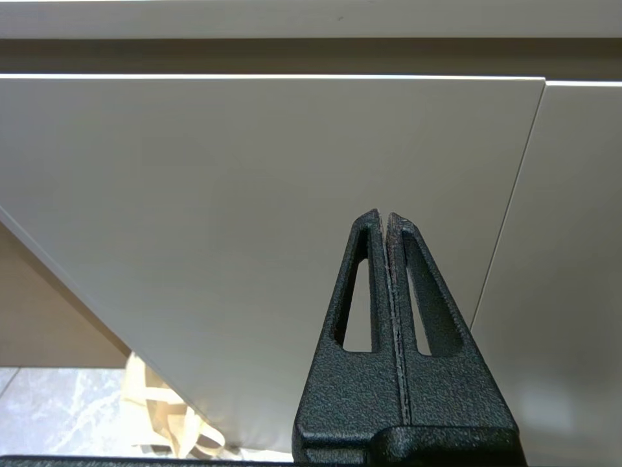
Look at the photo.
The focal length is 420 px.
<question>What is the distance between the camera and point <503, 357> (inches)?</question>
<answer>Depth: 21.3 in.</answer>
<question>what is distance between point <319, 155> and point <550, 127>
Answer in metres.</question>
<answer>Somewhere around 0.175 m.</answer>
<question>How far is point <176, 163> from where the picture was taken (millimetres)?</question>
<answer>399 mm from the camera.</answer>
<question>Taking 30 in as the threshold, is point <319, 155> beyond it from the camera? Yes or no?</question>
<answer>No</answer>
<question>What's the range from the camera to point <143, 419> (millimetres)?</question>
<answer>It's roughly 970 mm from the lens.</answer>
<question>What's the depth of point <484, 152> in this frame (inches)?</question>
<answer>About 12.1 in from the camera.</answer>
